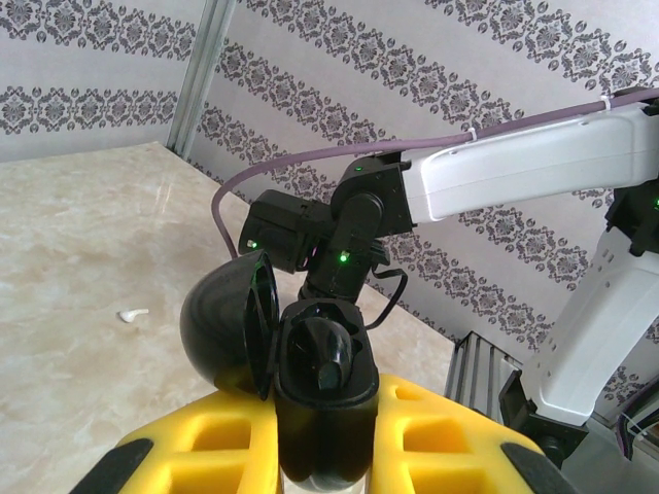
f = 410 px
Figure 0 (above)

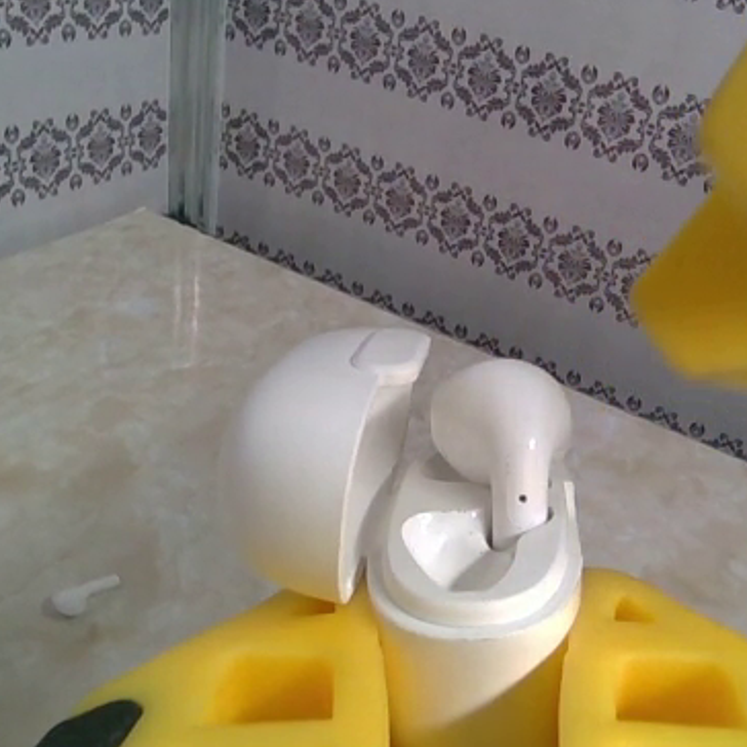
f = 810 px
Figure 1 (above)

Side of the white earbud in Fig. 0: left.
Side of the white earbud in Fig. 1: right.
